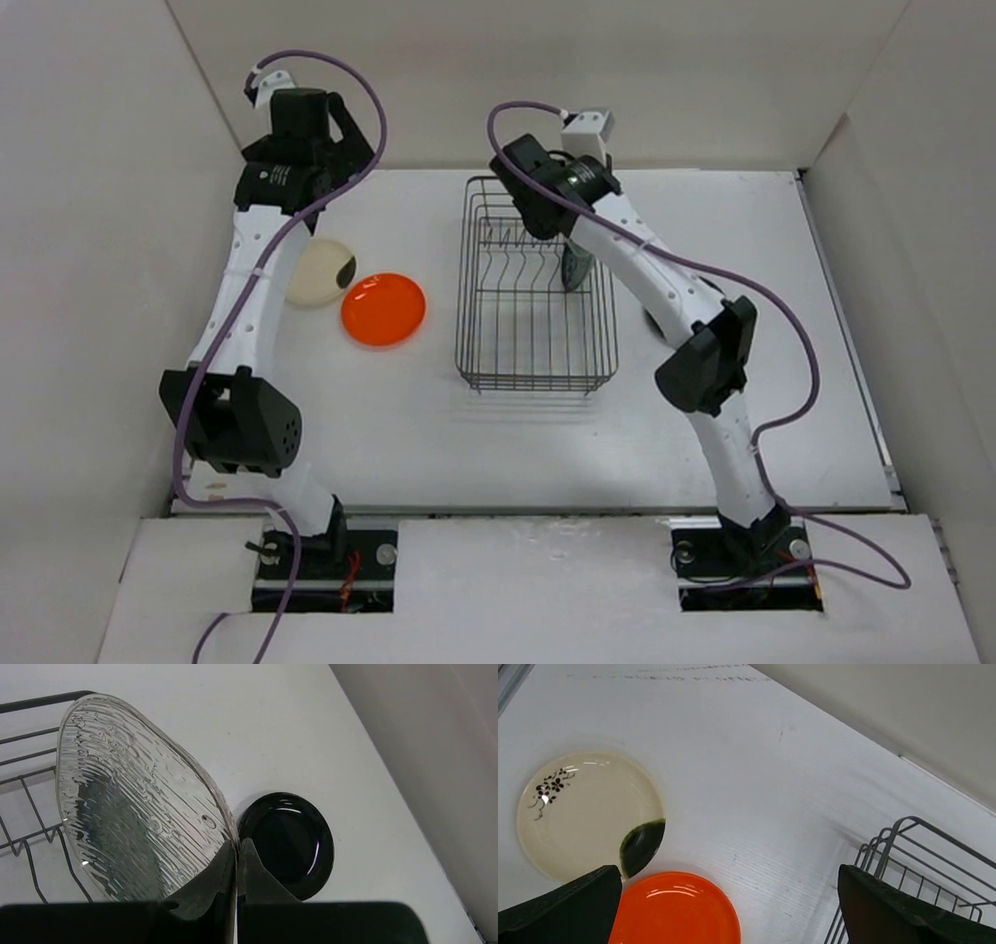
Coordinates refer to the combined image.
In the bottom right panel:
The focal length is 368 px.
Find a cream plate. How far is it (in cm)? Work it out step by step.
Pixel: (587, 813)
Opposite edges: (516, 821), (663, 811)
Apparent size = sqrt((663 - 516)^2 + (821 - 811)^2) = 147 px
Real size: about 15.4 cm
Depth = focal length * real size / apparent size = 368 * 15.4 / 147 = 38.6 cm
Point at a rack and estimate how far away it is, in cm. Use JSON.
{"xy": [907, 848], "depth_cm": 51.5}
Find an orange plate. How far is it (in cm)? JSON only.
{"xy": [672, 941], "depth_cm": 41.0}
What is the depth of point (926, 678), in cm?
40.2
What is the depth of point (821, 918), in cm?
46.8
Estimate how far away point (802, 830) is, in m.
0.476
